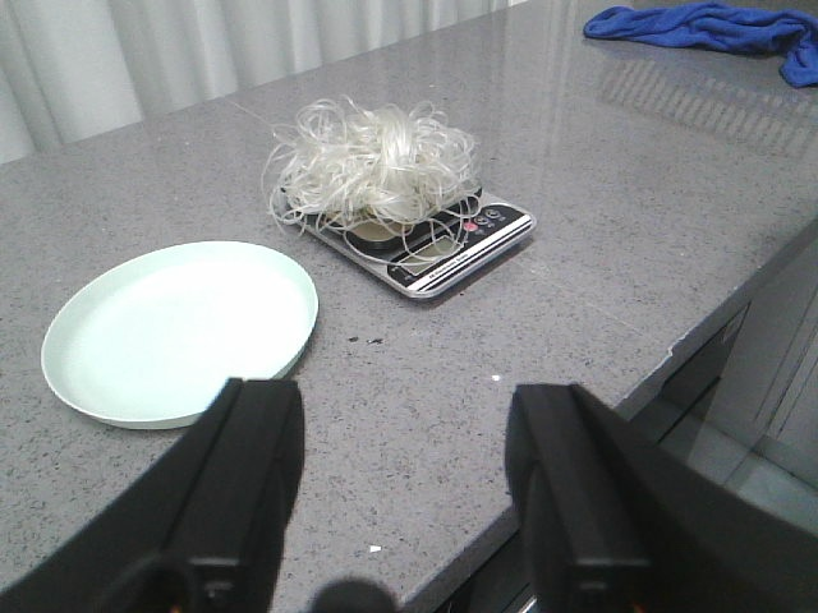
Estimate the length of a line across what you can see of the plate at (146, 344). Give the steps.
True size ~ 18.1 cm
Edge pixels: (56, 395), (301, 268)
Apparent size = sqrt((301 - 56)**2 + (395 - 268)**2) = 276 px
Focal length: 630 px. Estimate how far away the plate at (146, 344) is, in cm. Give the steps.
Distance from the camera = focal length * true size / apparent size = 630 * 18.1 / 276 = 41.3 cm
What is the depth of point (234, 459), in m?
0.089
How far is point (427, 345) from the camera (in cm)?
44.1
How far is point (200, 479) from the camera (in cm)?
8.5
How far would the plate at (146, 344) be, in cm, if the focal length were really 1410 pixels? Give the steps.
Distance from the camera = focal length * true size / apparent size = 1410 * 18.1 / 276 = 92.5 cm
